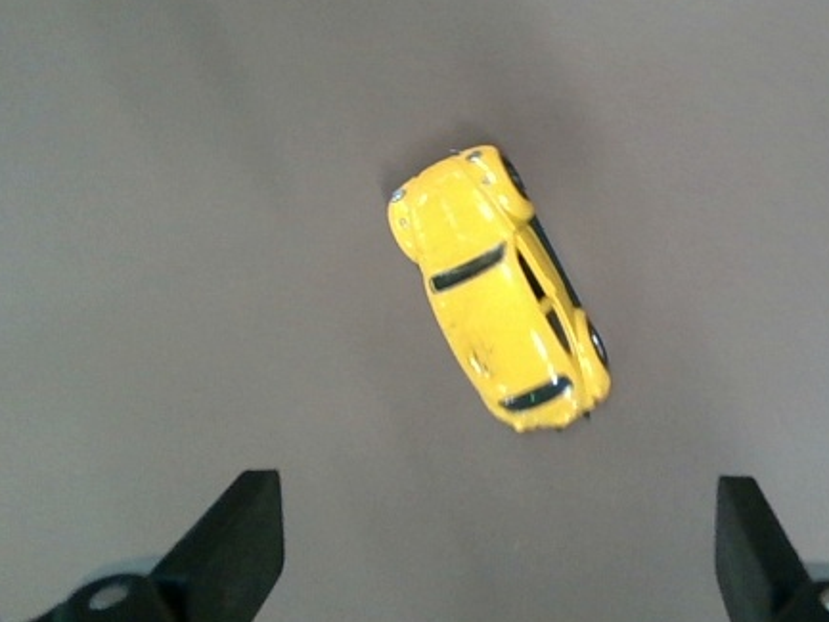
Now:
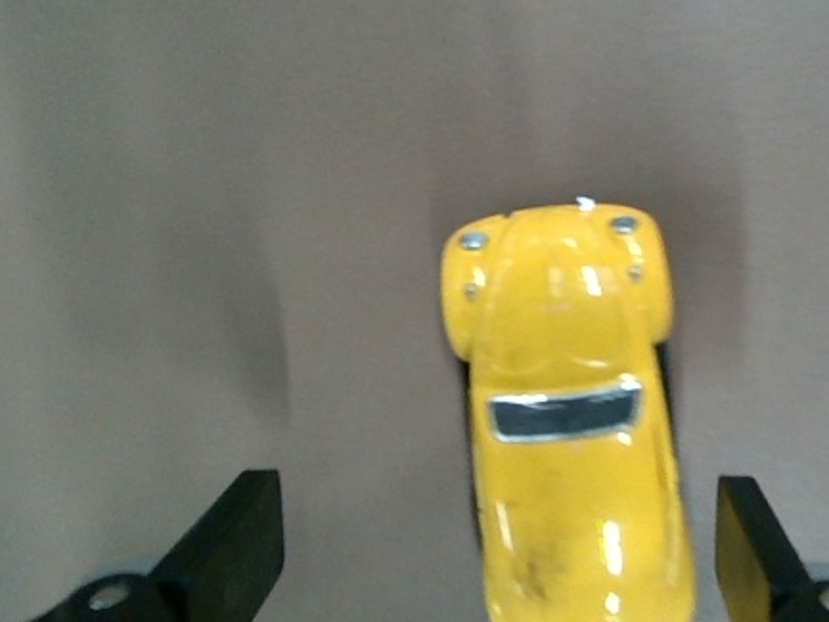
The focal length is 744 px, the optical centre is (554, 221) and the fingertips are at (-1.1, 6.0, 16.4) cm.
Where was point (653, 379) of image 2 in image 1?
[518, 237]
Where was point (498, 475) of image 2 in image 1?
[446, 314]
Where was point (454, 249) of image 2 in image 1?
[391, 203]
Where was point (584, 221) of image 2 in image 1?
[453, 162]
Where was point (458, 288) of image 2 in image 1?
[397, 222]
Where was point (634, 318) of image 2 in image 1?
[493, 207]
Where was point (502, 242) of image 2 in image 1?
[412, 190]
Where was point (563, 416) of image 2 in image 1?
[468, 271]
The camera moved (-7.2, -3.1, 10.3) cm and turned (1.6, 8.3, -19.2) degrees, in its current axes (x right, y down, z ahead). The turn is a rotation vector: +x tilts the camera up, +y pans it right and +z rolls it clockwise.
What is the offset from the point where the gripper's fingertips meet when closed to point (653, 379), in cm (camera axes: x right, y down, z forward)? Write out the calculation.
In image 1: (518, 237)
Lens distortion: small
With the camera's turn undone = (518, 237) rotated by (-1.6, -8.3, 19.2) degrees = (404, 227)
Parallax in x = 404 - 653 = -249 px
Pixels from centre = 404 - 554 = -150 px
Depth = (focal length × move right - pixels from centre × move ahead) / parallax = (744 × (-7.2) - (-150) × 10.3) / (-249) = (-5356.8 - (-1545)) / (-249) = -3811.8 / (-249) = 15.3 cm
Right of the camera = (x - centre x) × depth / focal length = (653 - 554) × 15.3 / 744 = 2.0 cm
Down from the camera = (y - centre y) × depth / focal length = (379 - 221) × 15.3 / 744 = 3.2 cm
Offset = (right, down, depth) - fingertips = (2.0, 3.2, 15.3) - (-1.1, 6.0, 16.4) = (3.1, -2.8, -1.1) cm
Between the fingers? no
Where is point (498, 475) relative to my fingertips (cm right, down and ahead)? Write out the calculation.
In image 1: (446, 314)
Lens distortion: small
With the camera's turn undone = (446, 314) rotated by (-1.6, -8.3, 19.2) degrees = (305, 278)
Parallax in y = 278 - 475 = -197 px
Pixels from centre = 278 - 221 = 57 px
Depth = (focal length × move down - pixels from centre × move ahead) / parallax = (744 × (-3.1) - 57 × 10.3) / (-197) = (-2306.4 - 587.1) / (-197) = -2893.5 / (-197) = 14.7 cm
Right of the camera = (x - centre x) × depth / focal length = (498 - 554) × 14.7 / 744 = -1.1 cm
Down from the camera = (y - centre y) × depth / focal length = (475 - 221) × 14.7 / 744 = 5.0 cm
Offset = (right, down, depth) - fingertips = (-1.1, 5.0, 14.7) - (-1.1, 6.0, 16.4) = (0.0, -1.0, -1.7) cm
Between the fingers? maybe
